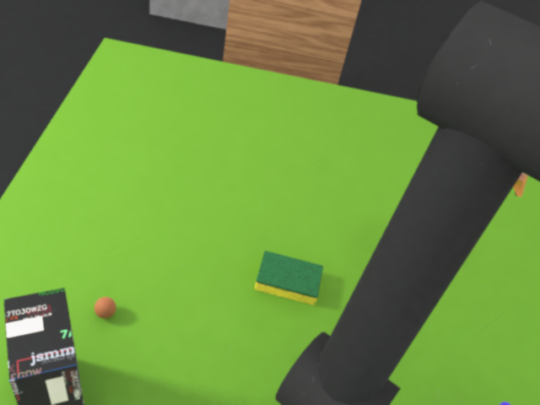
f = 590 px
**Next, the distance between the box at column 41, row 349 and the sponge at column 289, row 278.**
15.1 inches.

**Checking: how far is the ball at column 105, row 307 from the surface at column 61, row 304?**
6.3 inches.

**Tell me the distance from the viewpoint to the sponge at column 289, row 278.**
34.1 inches.

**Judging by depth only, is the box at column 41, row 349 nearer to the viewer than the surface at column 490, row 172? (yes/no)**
No.

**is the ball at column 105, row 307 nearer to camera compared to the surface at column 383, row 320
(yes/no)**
No.

